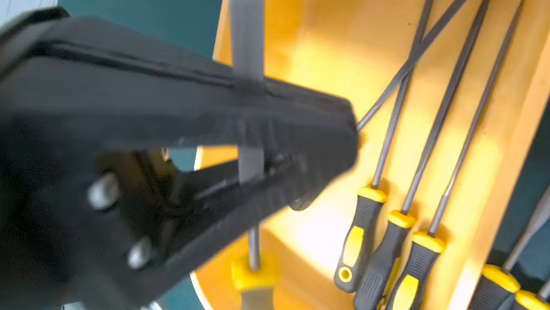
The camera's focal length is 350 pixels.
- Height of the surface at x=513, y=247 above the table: 0.000 m
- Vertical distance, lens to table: 0.218 m
